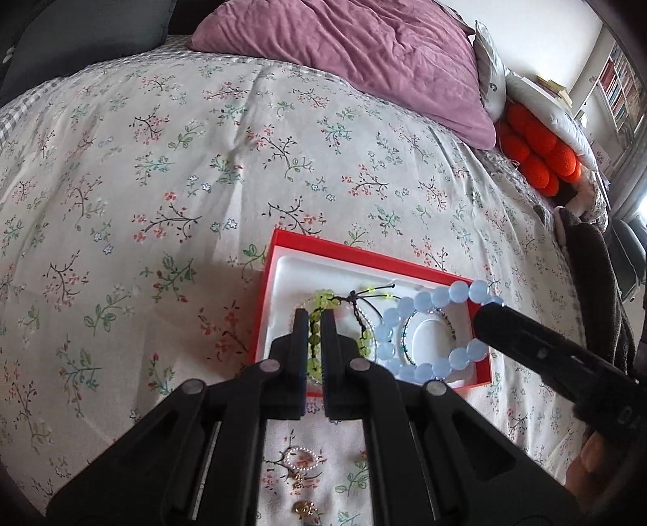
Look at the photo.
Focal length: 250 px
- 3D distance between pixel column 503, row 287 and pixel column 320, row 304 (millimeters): 302
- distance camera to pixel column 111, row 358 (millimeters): 114
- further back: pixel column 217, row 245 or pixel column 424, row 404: pixel column 217, row 245
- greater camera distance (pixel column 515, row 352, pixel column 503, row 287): pixel column 503, row 287
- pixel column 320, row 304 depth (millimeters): 152
